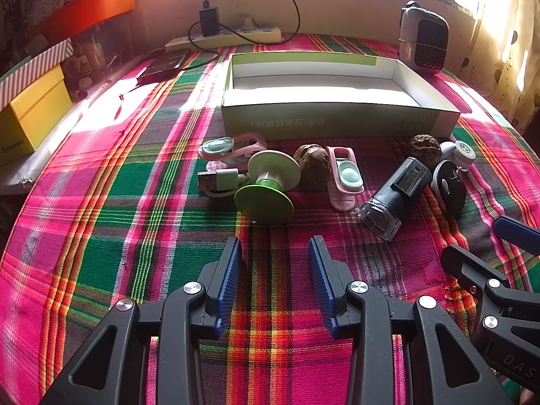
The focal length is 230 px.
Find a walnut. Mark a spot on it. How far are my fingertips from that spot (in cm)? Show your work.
Where the fingertips would meet: at (274, 245), depth ≈ 13.1 cm
Walnut: at (311, 156), depth ≈ 13.8 cm
Ahead = object depth − fingertip depth = 13.8 − 13.1 = 0.7 cm
Right of the fingertips ≈ 2.2 cm
Down from the fingertips ≈ -5.2 cm
Distance = √(ahead² + right² + down²) = √(0.7² + 2.2² + (-5.2)²) = 5.7 cm
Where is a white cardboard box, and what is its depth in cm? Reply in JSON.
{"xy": [277, 95], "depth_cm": 24.5}
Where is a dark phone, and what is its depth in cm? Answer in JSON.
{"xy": [164, 66], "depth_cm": 31.8}
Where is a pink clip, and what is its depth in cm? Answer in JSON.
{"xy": [344, 190], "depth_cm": 13.0}
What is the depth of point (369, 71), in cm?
28.7
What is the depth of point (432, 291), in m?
0.103
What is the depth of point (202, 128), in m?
0.208
